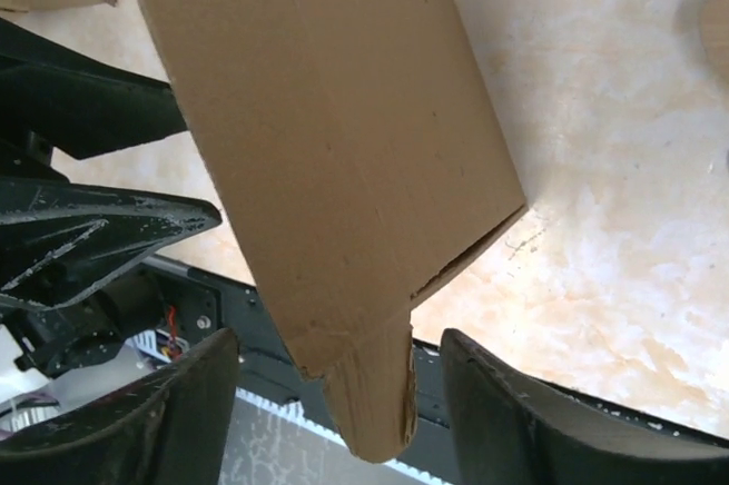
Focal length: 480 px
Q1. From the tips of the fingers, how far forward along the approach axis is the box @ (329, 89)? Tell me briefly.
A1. 67 mm ahead.

